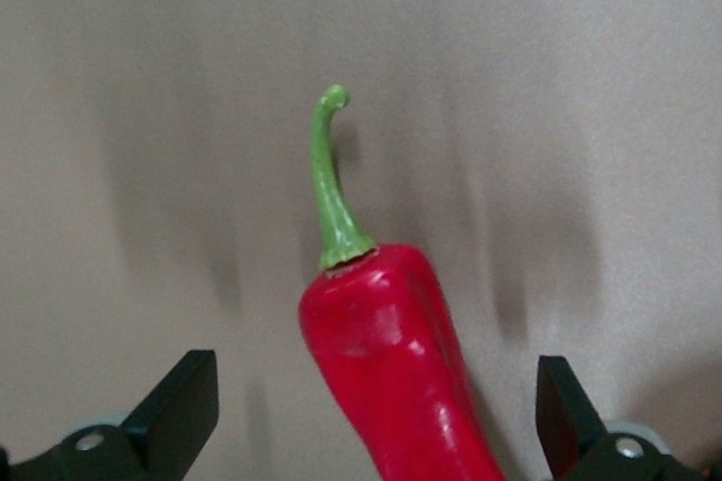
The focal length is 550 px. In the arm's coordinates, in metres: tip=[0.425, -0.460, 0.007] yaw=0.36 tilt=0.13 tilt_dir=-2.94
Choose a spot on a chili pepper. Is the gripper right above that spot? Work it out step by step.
Chili pepper: pixel (387, 379)
Where the gripper would land: (378, 386)
Error right in the image ≈ 0.007 m
Error up in the image ≈ 0.013 m
Image right, in the arm's axes = (cos(yaw), sin(yaw)) = (cos(0.36), sin(0.36)) = (0.936, 0.352)
Image up, in the arm's axes = (-sin(yaw), cos(yaw)) = (-0.352, 0.936)
Move = error right × image right + error up × image up = 0.007 × (0.936, 0.352) + 0.013 × (-0.352, 0.936) = (0.002, 0.015) m
New position = tip + move = (0.425, -0.460) + (0.002, 0.015) = (0.427, -0.445) m
Length of the move = √(0.002² + 0.015²) = 0.015 m
Lined up (within 0.02 m)? 0.015 < 0.02, so yes
